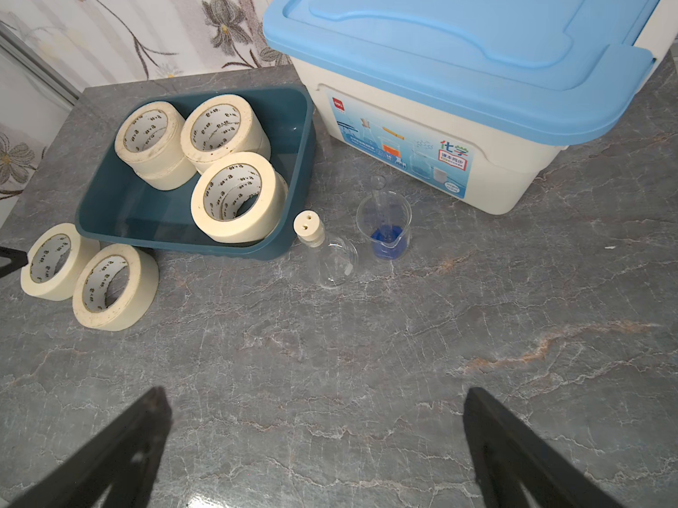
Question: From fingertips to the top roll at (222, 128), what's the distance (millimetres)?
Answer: 441 millimetres

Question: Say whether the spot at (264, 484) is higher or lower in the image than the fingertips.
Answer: lower

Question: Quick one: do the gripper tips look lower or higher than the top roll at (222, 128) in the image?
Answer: lower

